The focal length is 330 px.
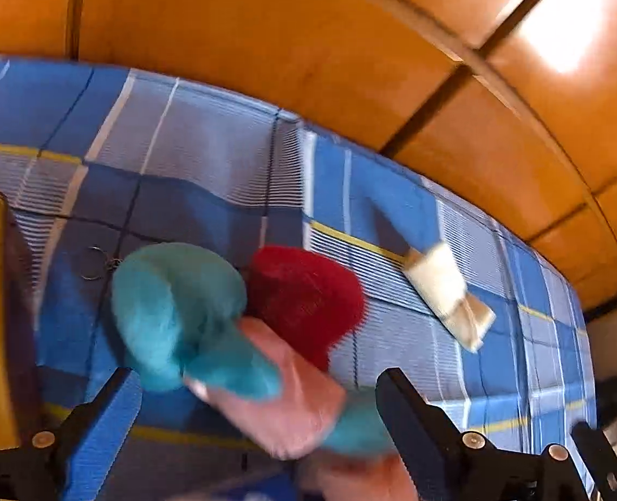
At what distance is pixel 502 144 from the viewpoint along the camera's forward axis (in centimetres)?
38.3

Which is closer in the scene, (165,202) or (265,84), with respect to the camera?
(165,202)

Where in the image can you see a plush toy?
[229, 327]

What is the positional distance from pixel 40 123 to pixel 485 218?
0.54 m

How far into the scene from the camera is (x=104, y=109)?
0.21 metres

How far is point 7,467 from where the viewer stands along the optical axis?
40 millimetres

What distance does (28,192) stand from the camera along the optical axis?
0.505ft

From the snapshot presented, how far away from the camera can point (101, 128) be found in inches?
8.02

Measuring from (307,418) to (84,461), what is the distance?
0.283 ft

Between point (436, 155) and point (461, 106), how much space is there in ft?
0.27

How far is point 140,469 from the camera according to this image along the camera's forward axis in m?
0.12

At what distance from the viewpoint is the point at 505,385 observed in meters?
0.31

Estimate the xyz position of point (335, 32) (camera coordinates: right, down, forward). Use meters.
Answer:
(0.033, -0.208, 0.269)

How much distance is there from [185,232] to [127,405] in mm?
131

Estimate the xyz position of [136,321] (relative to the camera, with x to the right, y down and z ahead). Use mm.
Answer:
(-67, 28, 116)

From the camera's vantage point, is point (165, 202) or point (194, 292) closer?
point (194, 292)

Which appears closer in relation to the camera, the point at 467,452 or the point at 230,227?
the point at 467,452

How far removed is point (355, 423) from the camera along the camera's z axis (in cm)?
12.7
